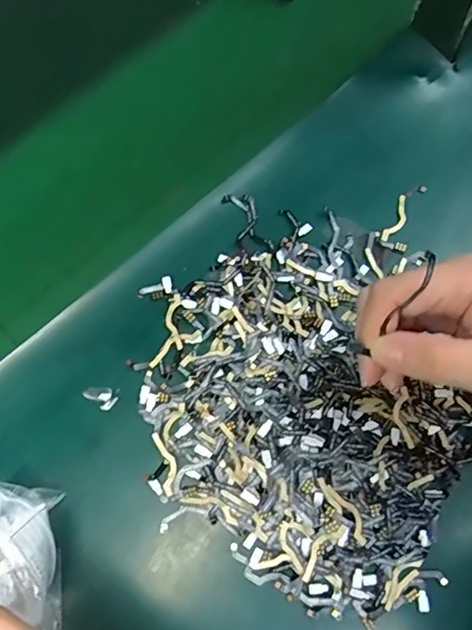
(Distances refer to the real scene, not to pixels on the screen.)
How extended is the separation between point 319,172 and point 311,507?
0.23 m

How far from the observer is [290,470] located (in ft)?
0.96

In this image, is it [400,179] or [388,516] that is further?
[400,179]

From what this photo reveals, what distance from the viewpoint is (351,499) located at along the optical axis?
0.29m

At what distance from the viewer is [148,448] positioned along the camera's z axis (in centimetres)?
30.6

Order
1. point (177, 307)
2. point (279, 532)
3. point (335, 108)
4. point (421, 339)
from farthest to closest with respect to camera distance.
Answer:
1. point (335, 108)
2. point (177, 307)
3. point (279, 532)
4. point (421, 339)

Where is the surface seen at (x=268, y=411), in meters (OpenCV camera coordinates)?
(0.020, 0.059, 0.308)

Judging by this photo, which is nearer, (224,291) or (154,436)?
(154,436)

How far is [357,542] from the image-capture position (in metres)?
0.28

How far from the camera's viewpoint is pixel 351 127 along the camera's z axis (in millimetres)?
381

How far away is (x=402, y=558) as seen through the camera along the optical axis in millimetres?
282

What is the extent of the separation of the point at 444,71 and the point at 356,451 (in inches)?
11.17

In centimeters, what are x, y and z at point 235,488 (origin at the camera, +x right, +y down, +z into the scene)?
(0.0, 10.2, 29.3)

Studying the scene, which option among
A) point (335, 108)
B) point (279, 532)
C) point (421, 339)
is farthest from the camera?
point (335, 108)

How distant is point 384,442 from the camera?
0.970ft

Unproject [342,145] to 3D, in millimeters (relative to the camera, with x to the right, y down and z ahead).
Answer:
(75, -115, 380)

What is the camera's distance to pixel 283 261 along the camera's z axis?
1.145ft

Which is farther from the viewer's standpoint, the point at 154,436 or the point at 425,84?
the point at 425,84

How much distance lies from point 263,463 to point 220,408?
0.04m

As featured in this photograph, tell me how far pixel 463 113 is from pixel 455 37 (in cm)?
5.0

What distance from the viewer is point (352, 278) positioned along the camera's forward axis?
0.34 m

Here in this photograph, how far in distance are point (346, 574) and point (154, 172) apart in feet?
1.04

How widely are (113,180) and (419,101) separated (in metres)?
0.23
